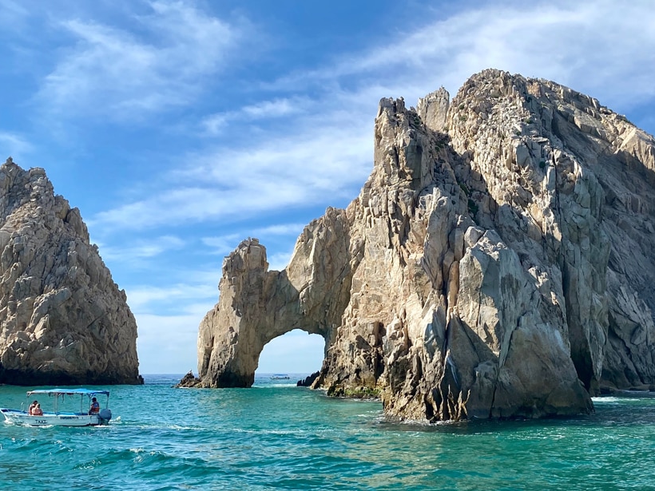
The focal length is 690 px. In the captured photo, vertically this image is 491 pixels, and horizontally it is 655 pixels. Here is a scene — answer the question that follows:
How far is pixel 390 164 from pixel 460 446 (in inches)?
1276

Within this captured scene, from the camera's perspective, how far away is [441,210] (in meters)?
48.3

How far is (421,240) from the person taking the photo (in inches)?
2027

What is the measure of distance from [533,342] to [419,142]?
21.9 m

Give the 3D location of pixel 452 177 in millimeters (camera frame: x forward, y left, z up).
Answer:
(58224, -10568, 5735)

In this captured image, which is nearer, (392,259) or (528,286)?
(528,286)

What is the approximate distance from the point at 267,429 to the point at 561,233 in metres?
31.3

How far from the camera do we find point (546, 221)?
189 ft

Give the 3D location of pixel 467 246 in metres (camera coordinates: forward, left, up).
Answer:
(44.34, -9.03, -0.05)

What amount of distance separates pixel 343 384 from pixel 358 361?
399 cm

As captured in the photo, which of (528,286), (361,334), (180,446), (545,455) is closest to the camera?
(545,455)

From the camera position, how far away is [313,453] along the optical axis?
2990cm

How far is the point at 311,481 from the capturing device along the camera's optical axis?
2434cm

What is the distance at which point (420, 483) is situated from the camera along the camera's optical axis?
75.8 ft

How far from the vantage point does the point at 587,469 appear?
80.5 ft

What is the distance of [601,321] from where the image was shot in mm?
60177

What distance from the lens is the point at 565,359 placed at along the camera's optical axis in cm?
4083

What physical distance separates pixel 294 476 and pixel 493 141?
154 ft

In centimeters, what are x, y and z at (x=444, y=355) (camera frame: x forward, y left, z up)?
(3857, -655, -616)

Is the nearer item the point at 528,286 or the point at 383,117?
the point at 528,286

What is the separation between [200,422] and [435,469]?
22746 mm

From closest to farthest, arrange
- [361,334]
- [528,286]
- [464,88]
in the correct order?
[528,286], [361,334], [464,88]

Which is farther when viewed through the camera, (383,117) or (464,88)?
(464,88)
